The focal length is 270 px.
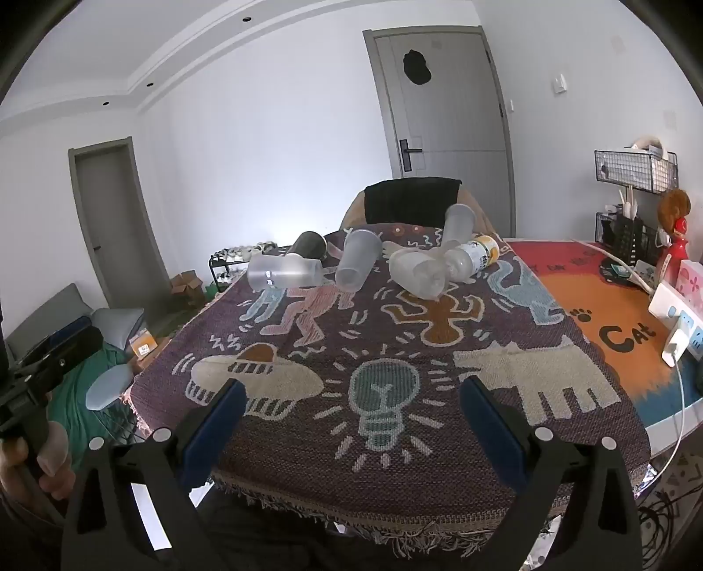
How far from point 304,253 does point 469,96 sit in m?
1.744

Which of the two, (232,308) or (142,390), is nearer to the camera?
(142,390)

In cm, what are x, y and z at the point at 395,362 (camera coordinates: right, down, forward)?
(5.3, 7.4, 31.8)

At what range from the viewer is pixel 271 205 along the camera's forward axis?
6.762 feet

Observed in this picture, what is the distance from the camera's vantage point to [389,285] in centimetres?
51.0

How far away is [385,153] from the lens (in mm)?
1695

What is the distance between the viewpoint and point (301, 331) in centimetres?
41.8

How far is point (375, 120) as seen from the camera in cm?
157.9

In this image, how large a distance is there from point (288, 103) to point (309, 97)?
0.559 feet

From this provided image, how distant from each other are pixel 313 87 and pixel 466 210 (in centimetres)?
171.0

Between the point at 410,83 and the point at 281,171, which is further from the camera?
the point at 281,171

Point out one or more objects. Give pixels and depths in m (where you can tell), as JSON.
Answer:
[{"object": "frosted translucent cup", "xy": [281, 273], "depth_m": 0.562}, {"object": "yellow label", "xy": [475, 259], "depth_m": 0.449}, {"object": "purple woven blanket", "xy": [396, 448], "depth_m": 0.216}, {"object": "white power strip", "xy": [677, 314]}, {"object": "dark metal cup", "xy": [308, 246], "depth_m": 0.650}]

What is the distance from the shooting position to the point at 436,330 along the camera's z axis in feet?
1.181

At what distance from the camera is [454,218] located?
0.620 meters

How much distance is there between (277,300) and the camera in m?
0.541

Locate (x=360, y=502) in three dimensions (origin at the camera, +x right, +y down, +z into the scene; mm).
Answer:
(8, 166, 178)

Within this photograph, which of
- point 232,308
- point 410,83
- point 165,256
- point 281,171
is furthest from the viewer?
point 165,256

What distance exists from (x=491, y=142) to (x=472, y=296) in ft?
5.603
